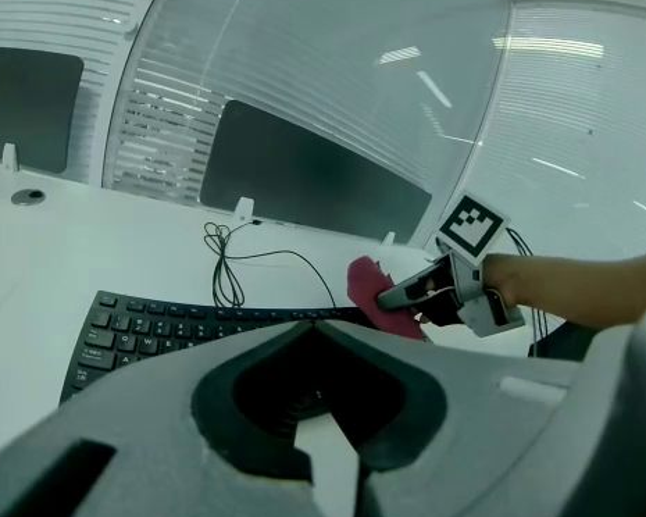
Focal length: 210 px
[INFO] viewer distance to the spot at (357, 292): 31.8 centimeters
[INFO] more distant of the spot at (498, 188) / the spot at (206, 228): the spot at (498, 188)
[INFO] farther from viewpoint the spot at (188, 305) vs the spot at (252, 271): the spot at (252, 271)
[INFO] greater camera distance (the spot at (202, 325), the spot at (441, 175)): the spot at (441, 175)
